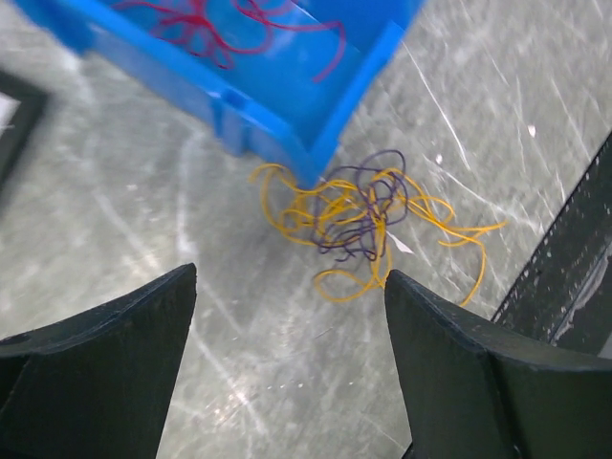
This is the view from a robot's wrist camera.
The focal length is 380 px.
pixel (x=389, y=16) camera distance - 0.271 meters
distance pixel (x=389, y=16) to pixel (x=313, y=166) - 0.131 meters
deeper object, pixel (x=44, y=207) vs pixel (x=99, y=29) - pixel (x=44, y=207)
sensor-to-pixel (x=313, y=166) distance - 0.244 meters
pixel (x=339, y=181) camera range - 0.319 meters
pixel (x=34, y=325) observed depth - 0.272 meters
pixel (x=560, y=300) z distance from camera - 0.365 meters
